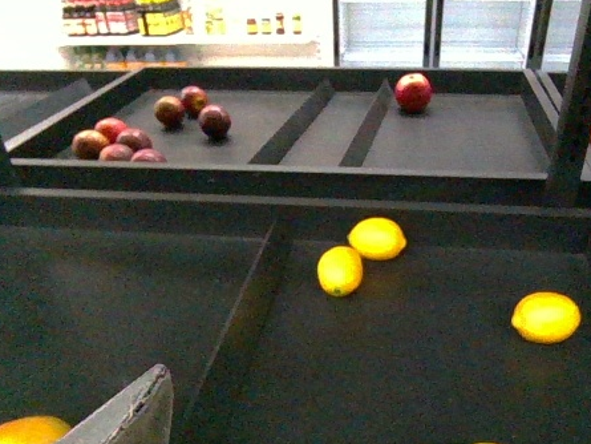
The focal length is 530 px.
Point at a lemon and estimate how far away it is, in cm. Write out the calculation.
Pixel: (547, 317)
Opposite edges: (516, 307), (576, 328)
Apparent span = sqrt((576 - 516)^2 + (328 - 307)^2) = 64 px
Real span: about 8.0 cm
Distance from the camera = focal length * real span / apparent span = 530 * 8.0 / 64 = 66.2 cm
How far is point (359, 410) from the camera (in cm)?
62.0
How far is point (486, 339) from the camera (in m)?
0.71
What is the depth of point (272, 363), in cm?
68.6
